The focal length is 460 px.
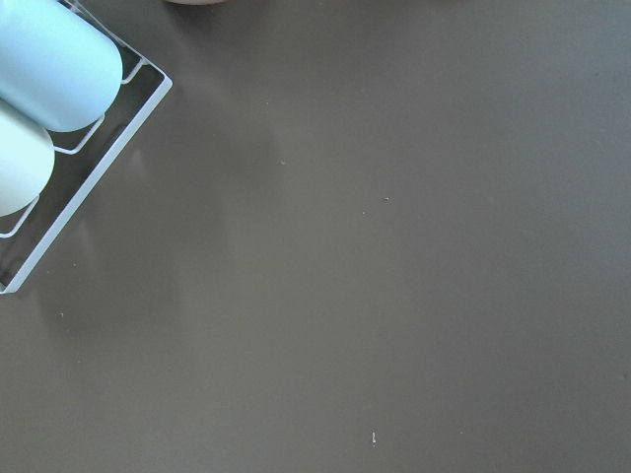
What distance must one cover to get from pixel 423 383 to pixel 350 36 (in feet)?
0.958

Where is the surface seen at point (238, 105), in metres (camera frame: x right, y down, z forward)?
(-0.066, -0.112, 0.386)

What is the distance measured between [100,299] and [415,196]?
0.908ft

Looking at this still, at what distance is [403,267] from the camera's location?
1.226ft

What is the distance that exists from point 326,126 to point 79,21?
0.189 meters

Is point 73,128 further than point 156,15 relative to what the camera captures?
No

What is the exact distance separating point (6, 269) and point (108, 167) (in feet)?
0.406

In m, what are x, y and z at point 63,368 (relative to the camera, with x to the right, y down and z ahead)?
(-0.212, 0.109, 0.385)

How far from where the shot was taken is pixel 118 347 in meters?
0.383

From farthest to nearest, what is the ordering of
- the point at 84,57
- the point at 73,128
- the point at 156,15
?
the point at 156,15
the point at 73,128
the point at 84,57

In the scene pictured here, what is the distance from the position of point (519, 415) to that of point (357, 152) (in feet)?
0.814

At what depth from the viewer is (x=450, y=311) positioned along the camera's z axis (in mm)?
370

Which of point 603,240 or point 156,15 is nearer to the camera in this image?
point 603,240

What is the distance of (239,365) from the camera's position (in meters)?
0.378

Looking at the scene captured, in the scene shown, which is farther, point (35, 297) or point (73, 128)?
point (35, 297)

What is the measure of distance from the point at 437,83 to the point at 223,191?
199mm

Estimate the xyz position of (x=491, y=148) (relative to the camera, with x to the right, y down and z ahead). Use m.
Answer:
(0.143, -0.074, 0.374)

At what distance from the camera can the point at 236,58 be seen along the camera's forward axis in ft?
1.273

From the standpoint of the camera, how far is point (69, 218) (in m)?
0.389

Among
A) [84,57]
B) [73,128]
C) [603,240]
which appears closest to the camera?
[84,57]

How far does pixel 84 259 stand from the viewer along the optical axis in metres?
0.388

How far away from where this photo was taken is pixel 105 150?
0.388 metres

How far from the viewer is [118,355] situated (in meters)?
0.383
